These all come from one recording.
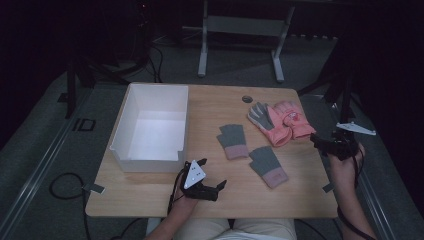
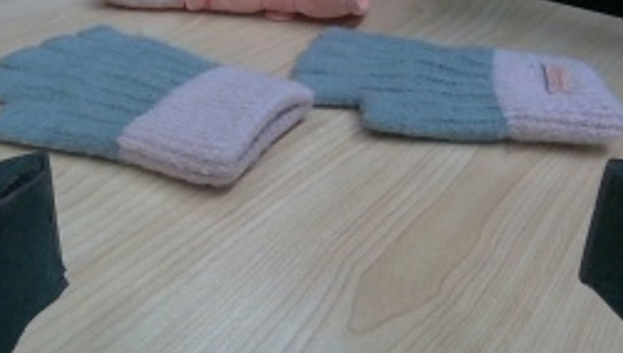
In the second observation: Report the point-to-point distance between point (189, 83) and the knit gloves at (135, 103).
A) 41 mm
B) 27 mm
B
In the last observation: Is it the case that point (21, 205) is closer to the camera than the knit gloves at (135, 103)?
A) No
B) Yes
B
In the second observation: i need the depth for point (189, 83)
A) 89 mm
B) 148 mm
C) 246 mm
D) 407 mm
C
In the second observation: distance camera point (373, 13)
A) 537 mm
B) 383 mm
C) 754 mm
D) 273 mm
B
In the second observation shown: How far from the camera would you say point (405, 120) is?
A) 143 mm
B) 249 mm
B
